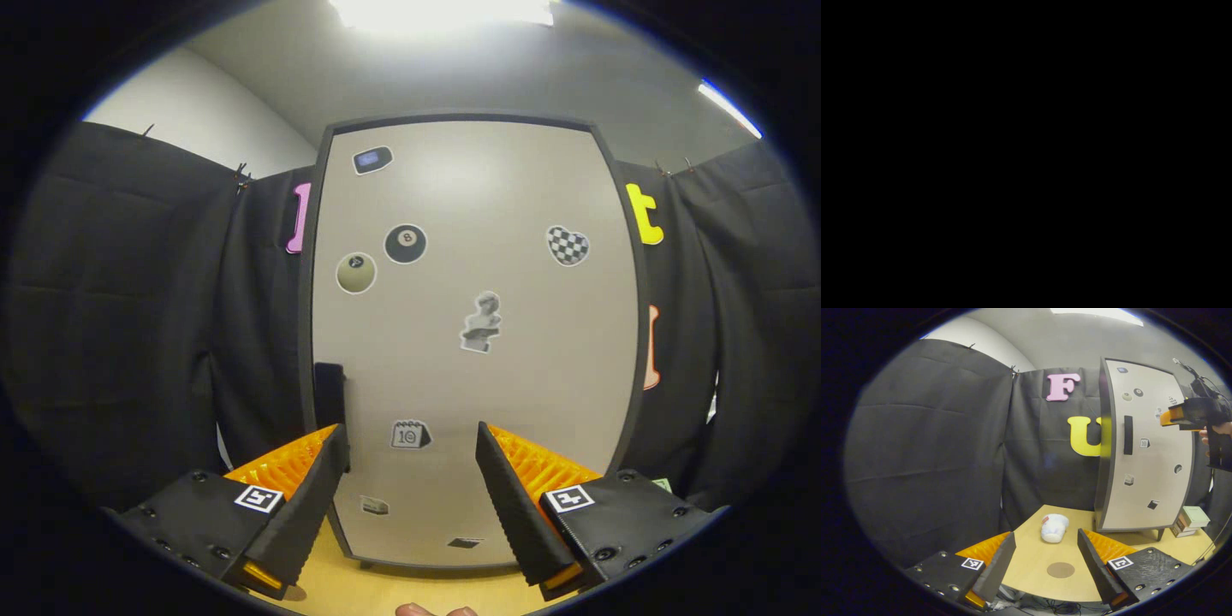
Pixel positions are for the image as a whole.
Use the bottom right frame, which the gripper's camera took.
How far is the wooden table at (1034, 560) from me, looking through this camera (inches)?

16.6 in

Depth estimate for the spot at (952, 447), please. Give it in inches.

29.2 in

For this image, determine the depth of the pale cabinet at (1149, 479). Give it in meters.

0.333 m

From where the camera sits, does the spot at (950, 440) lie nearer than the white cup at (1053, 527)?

no

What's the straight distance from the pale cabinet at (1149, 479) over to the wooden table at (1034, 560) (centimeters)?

57.7 cm

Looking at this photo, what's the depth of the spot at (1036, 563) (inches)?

15.7 in

